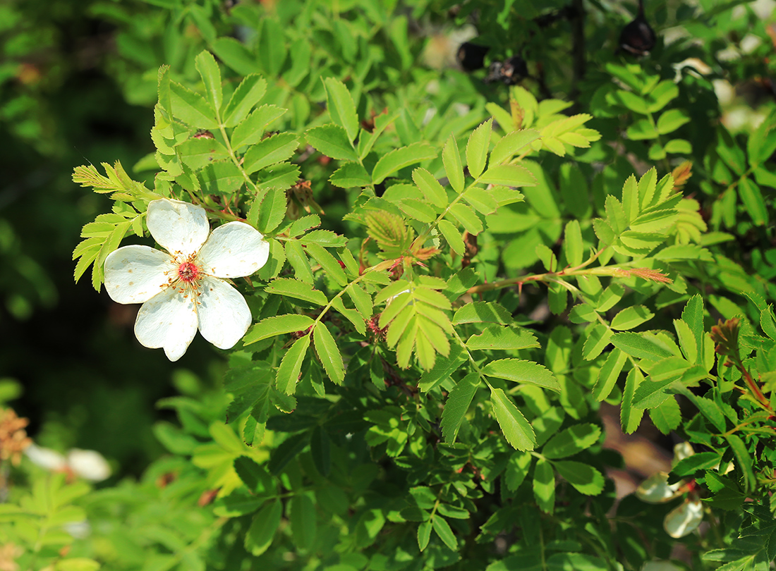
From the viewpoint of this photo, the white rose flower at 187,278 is 20.3 cm away.
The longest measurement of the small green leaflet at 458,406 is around 2.0 cm.
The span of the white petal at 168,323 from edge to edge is 1.9 cm.
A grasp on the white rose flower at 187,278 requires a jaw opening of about 4.1 cm.
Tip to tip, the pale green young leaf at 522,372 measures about 2.1 cm.
